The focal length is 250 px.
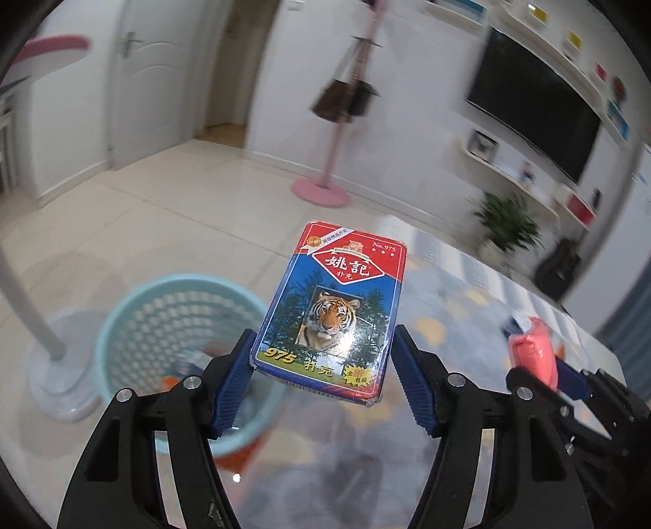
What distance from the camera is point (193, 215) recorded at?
100.7 centimetres

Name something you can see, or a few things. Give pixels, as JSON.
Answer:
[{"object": "light blue mesh trash basket", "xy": [163, 321]}, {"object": "pink packet", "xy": [534, 354]}]

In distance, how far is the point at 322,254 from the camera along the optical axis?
124 millimetres

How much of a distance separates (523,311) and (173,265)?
1037 millimetres

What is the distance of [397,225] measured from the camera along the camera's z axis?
0.526 metres

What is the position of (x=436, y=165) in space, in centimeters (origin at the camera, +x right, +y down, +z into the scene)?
(71.3, -66.8, 140.6)

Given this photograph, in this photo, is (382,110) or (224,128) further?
(224,128)

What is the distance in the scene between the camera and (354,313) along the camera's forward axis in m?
0.107

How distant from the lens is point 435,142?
4.342ft

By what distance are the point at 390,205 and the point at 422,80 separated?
2.920 feet

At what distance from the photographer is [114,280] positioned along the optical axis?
0.624 m

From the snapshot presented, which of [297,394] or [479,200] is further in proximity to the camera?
[479,200]

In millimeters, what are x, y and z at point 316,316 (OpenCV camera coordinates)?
(-4, 20, 106)

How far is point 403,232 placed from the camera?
50.9 cm

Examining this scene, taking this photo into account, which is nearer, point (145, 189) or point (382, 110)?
point (145, 189)

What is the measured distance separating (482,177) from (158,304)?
177.2cm

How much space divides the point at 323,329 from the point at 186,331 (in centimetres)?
39.0

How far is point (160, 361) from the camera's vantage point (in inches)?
14.43
